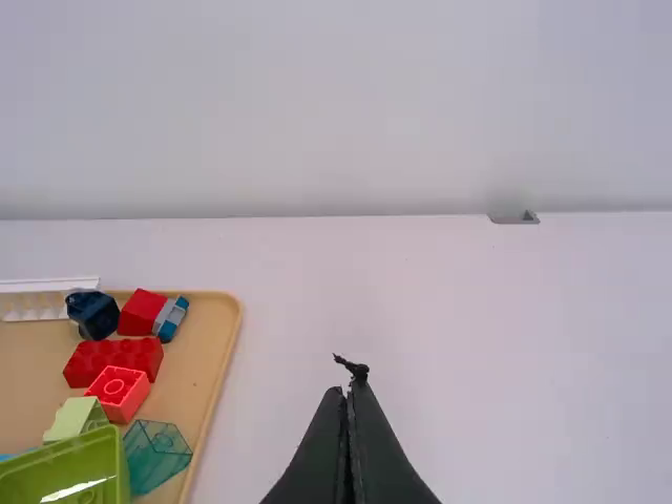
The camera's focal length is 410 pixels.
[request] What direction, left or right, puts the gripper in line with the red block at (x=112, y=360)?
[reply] That's left.
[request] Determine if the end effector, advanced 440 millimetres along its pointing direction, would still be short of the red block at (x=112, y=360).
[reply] No.
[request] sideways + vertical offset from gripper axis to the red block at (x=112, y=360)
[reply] Shift 181 millimetres to the left and 139 millimetres down.
